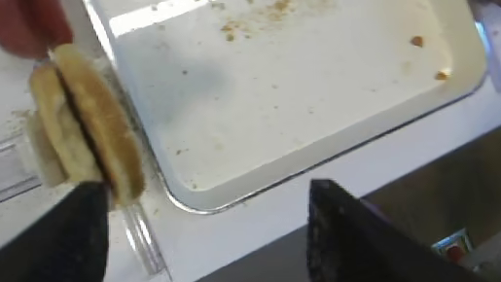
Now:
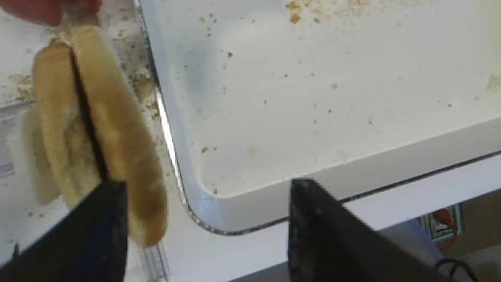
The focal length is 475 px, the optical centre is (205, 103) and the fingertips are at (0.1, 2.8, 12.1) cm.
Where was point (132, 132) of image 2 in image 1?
[106, 97]
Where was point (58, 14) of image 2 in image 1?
[44, 49]
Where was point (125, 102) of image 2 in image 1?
[97, 79]
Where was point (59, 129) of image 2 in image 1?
[53, 112]
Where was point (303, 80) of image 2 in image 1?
[247, 84]
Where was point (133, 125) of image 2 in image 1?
[105, 93]
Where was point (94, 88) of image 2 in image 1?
[72, 73]
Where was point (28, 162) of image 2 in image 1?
[34, 153]
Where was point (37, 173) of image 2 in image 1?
[43, 162]
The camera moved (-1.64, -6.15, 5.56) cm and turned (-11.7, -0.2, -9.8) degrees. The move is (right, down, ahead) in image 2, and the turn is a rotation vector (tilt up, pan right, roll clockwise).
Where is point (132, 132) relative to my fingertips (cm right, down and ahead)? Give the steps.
Same point in image 1: (106, 97)
Lens distortion: small
Corrected for the turn = (106, 97) rotated by (11.7, 0.2, 9.8) degrees = (116, -18)
Parallax in y = -18 − 132 = -150 px
Pixels from centre = -18 − 103 = -121 px
Depth = (focal length × move down − pixels from centre × move ahead) / parallax = (475 × (-6.15) − (-121) × 5.56) / (-150) = (-2921.25 − (-672.76)) / (-150) = -2248.49 / (-150) = 15.0 cm
Right of the camera = (x − centre x) × depth / focal length = (132 − 205) × 15.0 / 475 = -2.3 cm
Down from the camera = (y − centre y) × depth / focal length = (132 − 103) × 15.0 / 475 = 0.9 cm
Offset = (right, down, depth) − fingertips = (-2.3, 0.9, 15.0) − (0.1, 2.8, 12.1) = (-2.4, -1.9, 2.9) cm
Between the fingers? no
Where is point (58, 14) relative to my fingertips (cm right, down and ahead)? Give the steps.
Same point in image 1: (44, 49)
Lens distortion: small
Corrected for the turn = (44, 49) rotated by (11.7, 0.2, 9.8) degrees = (58, -81)
Parallax in y = -81 − 14 = -95 px
Pixels from centre = -81 − 103 = -184 px
Depth = (focal length × move down − pixels from centre × move ahead) / parallax = (475 × (-6.15) − (-184) × 5.56) / (-95) = (-2921.25 − (-1023.04)) / (-95) = -1898.21 / (-95) = 20.0 cm
Right of the camera = (x − centre x) × depth / focal length = (58 − 205) × 20.0 / 475 = -6.2 cm
Down from the camera = (y − centre y) × depth / focal length = (14 − 103) × 20.0 / 475 = -3.7 cm
Offset = (right, down, depth) − fingertips = (-6.2, -3.7, 20.0) − (0.1, 2.8, 12.1) = (-6.3, -6.5, 7.9) cm
Between the fingers? no
